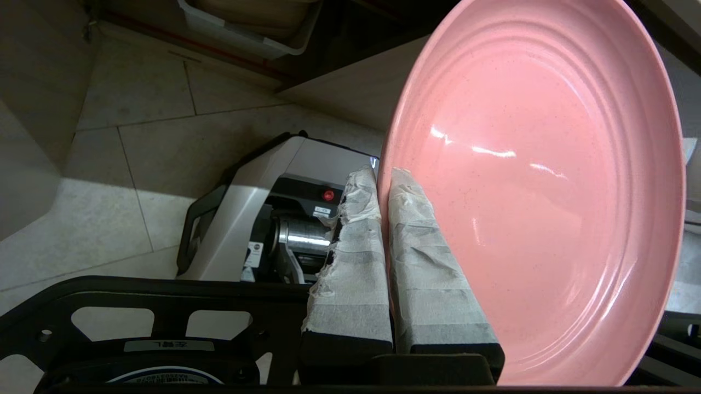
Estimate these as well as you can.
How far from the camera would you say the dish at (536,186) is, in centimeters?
17.7 cm
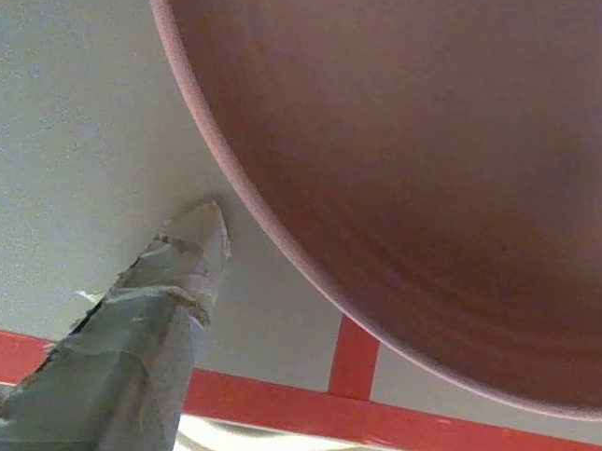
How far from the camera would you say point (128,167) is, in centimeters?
11.9 cm
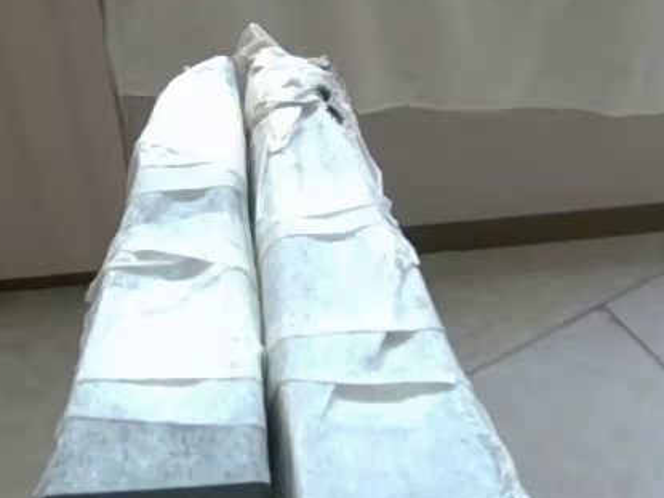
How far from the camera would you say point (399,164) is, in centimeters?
82.9 cm
